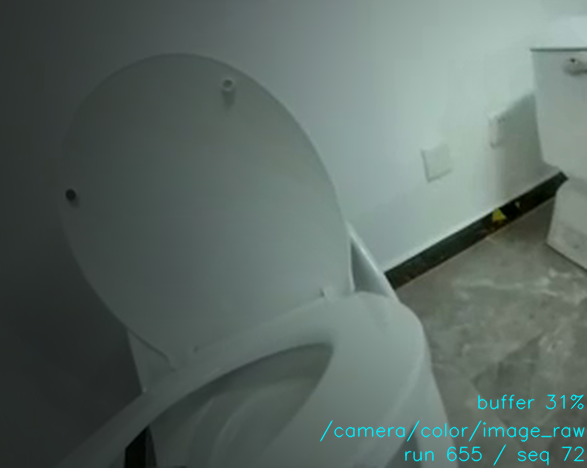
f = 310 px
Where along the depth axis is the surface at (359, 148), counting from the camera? 777 mm
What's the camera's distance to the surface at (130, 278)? 412 mm
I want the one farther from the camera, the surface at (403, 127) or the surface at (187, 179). the surface at (403, 127)
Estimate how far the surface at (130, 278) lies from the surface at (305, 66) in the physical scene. 556 mm
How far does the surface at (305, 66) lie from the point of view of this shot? 668 mm
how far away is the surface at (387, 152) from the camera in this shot 802 mm
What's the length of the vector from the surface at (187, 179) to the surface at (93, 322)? 619 mm
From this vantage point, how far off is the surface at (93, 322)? 733 mm
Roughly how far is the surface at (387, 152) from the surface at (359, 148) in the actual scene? 78 mm
